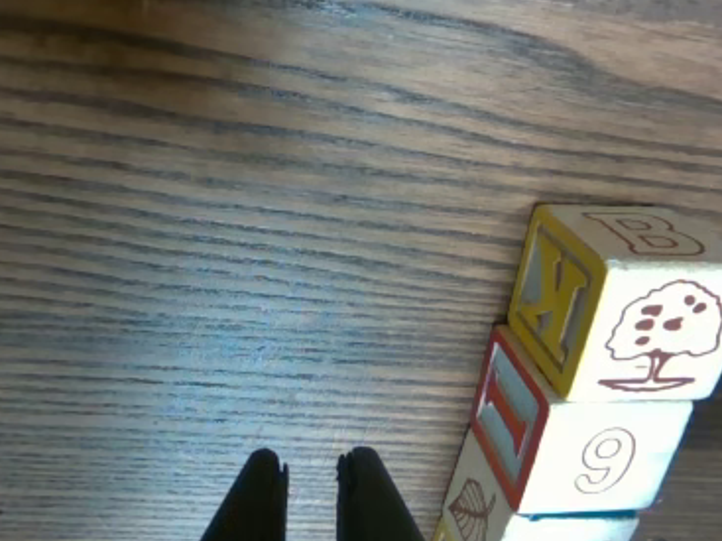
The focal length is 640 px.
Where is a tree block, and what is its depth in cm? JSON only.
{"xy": [636, 286], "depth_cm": 11.0}
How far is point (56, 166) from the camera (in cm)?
12.0
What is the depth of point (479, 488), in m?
0.15
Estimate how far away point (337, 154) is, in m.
0.12
